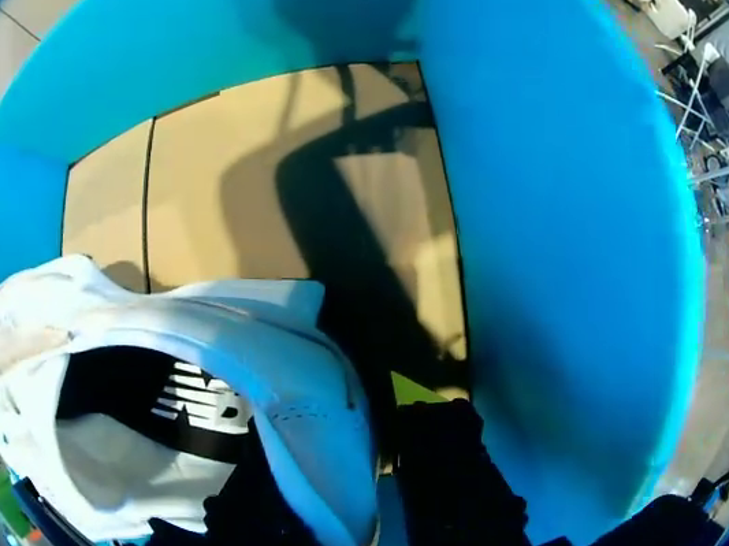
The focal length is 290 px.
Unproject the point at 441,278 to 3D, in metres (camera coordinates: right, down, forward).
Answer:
(0.044, 0.003, 0.162)

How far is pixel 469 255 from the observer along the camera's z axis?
0.148 metres

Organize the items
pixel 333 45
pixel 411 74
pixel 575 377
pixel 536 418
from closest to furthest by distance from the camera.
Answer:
pixel 575 377 < pixel 536 418 < pixel 333 45 < pixel 411 74

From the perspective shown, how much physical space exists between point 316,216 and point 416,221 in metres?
0.058

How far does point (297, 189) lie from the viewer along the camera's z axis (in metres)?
0.164

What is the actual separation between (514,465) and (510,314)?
2.95 inches

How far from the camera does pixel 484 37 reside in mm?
76

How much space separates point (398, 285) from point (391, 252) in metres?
0.019

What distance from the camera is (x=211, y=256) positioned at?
0.538 ft

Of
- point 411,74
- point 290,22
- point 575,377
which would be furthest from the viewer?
point 411,74

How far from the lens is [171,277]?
16.4 cm

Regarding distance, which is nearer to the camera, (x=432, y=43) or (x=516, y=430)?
(x=516, y=430)

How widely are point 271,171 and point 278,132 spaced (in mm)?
28

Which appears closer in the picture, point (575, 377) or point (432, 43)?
point (575, 377)

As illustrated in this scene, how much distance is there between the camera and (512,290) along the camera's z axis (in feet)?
0.345

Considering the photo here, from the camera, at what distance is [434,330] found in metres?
0.161

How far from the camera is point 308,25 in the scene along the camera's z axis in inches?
4.82

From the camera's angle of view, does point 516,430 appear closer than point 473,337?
Yes

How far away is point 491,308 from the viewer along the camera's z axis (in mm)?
127

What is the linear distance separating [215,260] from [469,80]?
172 mm

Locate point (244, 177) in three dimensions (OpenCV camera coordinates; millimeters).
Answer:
(-77, -60, 165)

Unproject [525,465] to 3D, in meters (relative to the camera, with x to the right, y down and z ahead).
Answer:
(0.069, 0.084, 0.090)

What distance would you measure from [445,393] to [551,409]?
89 millimetres
